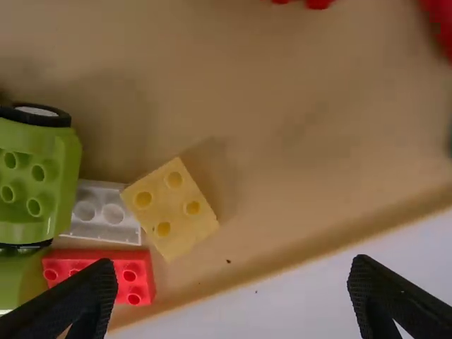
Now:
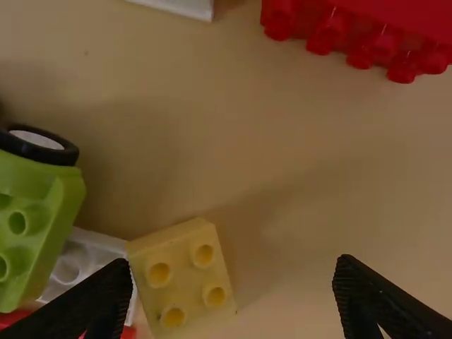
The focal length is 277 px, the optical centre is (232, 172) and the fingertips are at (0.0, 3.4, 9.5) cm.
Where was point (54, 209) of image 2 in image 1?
[60, 160]
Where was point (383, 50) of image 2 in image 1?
out of view
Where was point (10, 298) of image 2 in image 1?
[48, 230]
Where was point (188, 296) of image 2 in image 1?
[171, 212]
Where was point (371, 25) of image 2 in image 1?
out of view
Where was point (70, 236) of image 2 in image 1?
[80, 185]
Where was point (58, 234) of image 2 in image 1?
[68, 178]
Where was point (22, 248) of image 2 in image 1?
[46, 192]
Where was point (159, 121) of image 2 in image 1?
[130, 84]
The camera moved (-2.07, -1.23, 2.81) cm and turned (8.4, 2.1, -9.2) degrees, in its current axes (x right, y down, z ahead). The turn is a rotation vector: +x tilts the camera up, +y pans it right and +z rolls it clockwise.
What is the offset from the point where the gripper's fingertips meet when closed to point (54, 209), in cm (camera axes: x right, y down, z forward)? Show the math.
Same point in image 1: (60, 160)
Lens distortion: small
Without the rotation = (60, 160) rotated by (-8.4, -2.1, 9.2) degrees = (47, 172)
Disparity in y = 172 - 209 = -37 px
Pixels from centre = 172 - 172 = 0 px
Depth = (focal length * move down - pixels from centre * move ahead) / disparity = (277 * (-1.23) - 0 * 2.81) / (-37) = (-340.71 - 0) / (-37) = -340.71 / (-37) = 9.2 cm
Right of the camera = (x - centre x) * depth / focal length = (54 - 232) * 9.2 / 277 = -5.9 cm
Down from the camera = (y - centre y) * depth / focal length = (209 - 172) * 9.2 / 277 = 1.2 cm
From the fingertips = (right, down, depth) - fingertips = (-5.9, 1.2, 9.2) - (0.0, 3.4, 9.5) = (-5.9, -2.2, -0.3) cm
Is that point where the fingertips would close? no
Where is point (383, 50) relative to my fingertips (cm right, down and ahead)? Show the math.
Same point in image 1: out of view, so can't triangulate
Estimated depth ~ 8.6 cm
Right of the camera = (x - centre x) * depth / focal length = (383 - 232) * 8.6 / 277 = 4.7 cm
Down from the camera = (y - centre y) * depth / focal length = (50 - 172) * 8.6 / 277 = -3.8 cm
From the fingertips = (right, down, depth) - fingertips = (4.7, -3.8, 8.6) - (0.0, 3.4, 9.5) = (4.7, -7.2, -0.9) cm
Is that point where the fingertips would close? no
